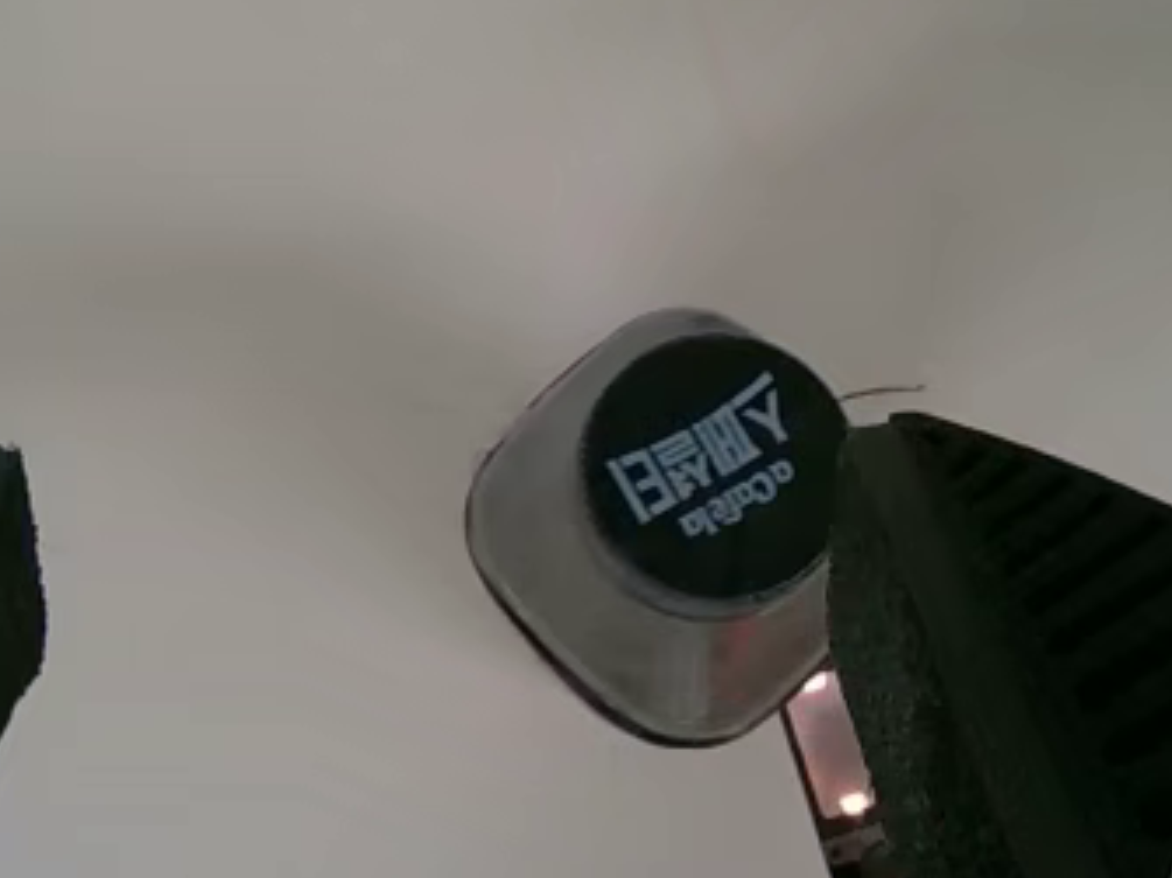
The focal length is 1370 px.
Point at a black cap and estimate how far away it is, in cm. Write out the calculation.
Position in the image: (715, 435)
Edge pixels: (689, 593), (730, 338)
Size in the image = √((730 - 689)² + (593 - 338)²) = 258 px
Physical size ≈ 3.6 cm
Depth = focal length × physical size / size in the image = 1370 × 3.6 / 258 = 19.1 cm
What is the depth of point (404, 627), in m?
0.346
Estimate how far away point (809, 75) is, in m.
0.384
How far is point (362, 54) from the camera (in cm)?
38.8
